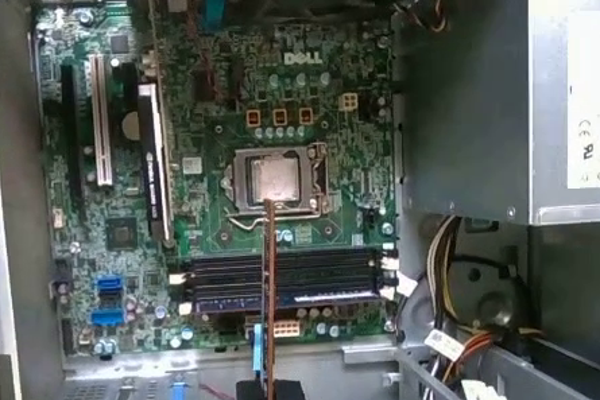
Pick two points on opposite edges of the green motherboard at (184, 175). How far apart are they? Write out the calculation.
Actual span ≈ 24.5 cm
Endpoints: (47, 183), (393, 163)
Span in pixels = sqrt((393 - 47)^2 + (183 - 163)^2) = 347 px
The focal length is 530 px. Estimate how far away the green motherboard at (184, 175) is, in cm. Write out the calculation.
Depth = focal length * actual span / span in pixels = 530 * 24.5 / 347 = 37.4 cm
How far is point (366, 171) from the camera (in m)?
0.381
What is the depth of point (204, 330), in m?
0.385
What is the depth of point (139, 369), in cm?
39.6
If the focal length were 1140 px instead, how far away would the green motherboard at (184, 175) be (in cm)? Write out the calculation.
Depth = focal length * actual span / span in pixels = 1140 * 24.5 / 347 = 80.5 cm
